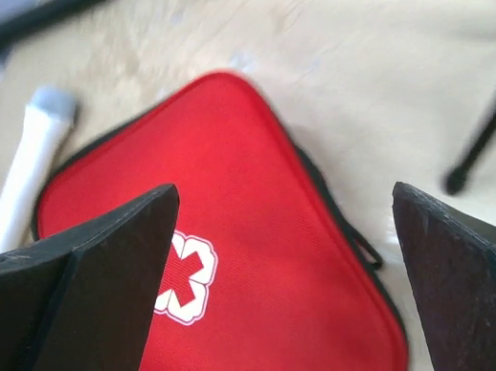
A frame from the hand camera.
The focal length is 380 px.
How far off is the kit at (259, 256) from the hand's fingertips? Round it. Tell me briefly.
4 inches away.

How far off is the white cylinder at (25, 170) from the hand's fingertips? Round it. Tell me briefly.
15 inches away.

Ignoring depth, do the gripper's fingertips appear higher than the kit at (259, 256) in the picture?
Yes.

